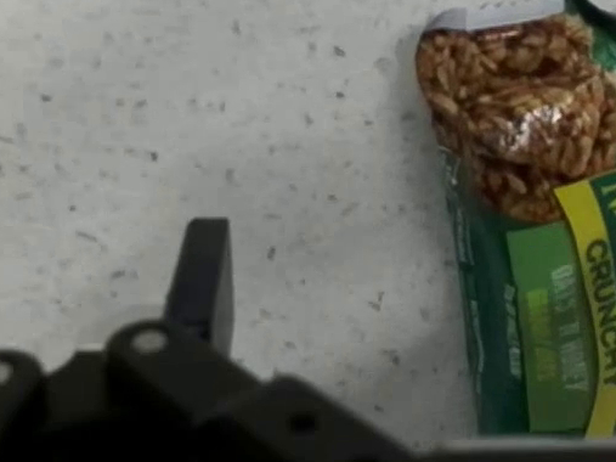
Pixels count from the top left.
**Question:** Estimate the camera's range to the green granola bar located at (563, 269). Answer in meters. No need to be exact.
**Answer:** 0.18 m

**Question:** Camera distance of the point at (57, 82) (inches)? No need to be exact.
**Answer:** 7 in

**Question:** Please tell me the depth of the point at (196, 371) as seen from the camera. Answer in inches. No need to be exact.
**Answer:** 4 in

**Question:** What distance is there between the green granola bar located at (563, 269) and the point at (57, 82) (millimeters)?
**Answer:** 110 mm

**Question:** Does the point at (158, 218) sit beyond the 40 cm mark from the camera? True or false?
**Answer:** false

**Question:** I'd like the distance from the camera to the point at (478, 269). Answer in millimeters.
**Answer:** 196 mm

